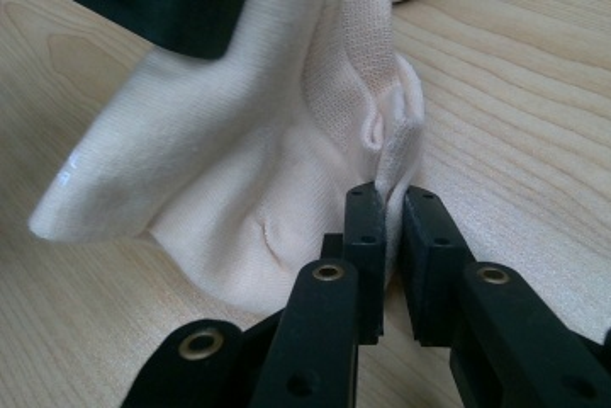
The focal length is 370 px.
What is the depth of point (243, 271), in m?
0.096
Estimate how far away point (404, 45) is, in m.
0.152
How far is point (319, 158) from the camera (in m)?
0.105
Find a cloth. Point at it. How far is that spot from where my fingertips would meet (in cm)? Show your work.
Where the fingertips would meet: at (388, 225), depth ≈ 11.2 cm
Cloth: at (221, 157), depth ≈ 8.4 cm
Forward = object depth − fingertip depth = 8.4 − 11.2 = -2.8 cm
Right of the fingertips ≈ -4.0 cm
Down from the fingertips ≈ -1.7 cm
Total distance = √(forward² + right² + down²) = √((-2.8)² + (-4.0)² + (-1.7)²) = 5.2 cm
